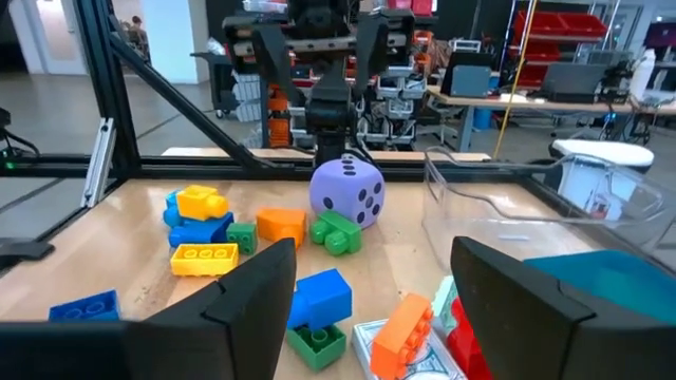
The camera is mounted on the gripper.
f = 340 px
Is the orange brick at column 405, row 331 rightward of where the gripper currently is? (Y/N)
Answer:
Y
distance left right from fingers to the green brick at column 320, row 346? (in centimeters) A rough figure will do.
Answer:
3 cm to the left
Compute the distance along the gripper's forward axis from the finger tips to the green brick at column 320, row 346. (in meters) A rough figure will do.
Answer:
About 0.12 m
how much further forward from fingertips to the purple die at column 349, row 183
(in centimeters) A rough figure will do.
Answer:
About 32 cm
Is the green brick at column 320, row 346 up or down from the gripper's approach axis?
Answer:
Down
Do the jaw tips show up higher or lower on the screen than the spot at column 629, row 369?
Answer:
Higher
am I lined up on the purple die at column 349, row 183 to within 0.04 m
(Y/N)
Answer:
N
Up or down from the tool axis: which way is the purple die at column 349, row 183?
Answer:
Down
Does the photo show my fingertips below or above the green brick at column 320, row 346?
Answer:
Above
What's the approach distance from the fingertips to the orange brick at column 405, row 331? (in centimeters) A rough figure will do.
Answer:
About 10 cm
